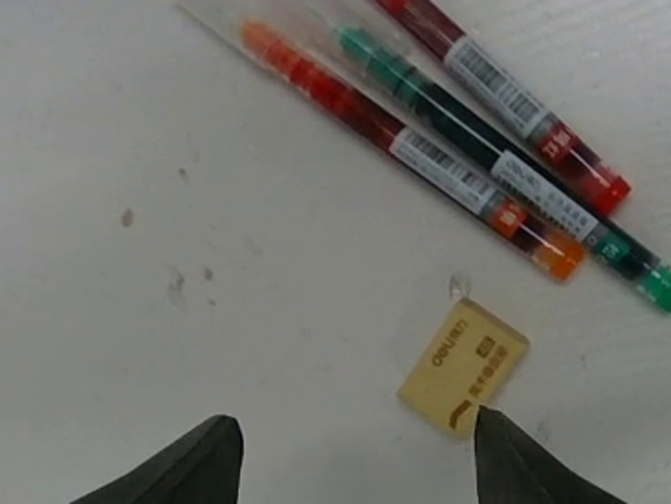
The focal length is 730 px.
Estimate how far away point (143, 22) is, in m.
0.22
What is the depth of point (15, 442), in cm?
25.7
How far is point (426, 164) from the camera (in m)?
0.19
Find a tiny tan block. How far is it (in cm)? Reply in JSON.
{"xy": [466, 363], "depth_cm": 19.4}
